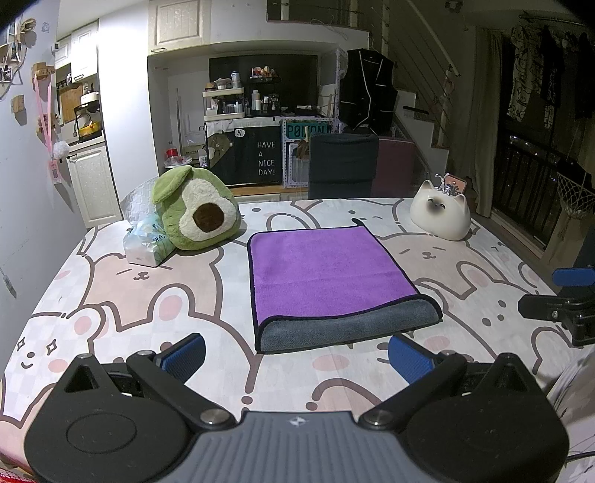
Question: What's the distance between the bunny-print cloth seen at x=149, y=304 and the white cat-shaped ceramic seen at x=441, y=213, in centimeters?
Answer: 67.6 cm

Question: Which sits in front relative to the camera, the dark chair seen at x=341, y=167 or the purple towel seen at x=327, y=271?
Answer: the purple towel

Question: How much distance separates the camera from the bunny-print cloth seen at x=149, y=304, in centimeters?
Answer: 44.0 cm

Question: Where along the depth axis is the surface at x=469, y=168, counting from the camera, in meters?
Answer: 2.684 m

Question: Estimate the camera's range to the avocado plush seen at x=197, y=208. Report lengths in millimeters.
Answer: 541 mm

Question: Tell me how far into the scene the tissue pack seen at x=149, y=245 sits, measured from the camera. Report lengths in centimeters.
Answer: 50.2 cm

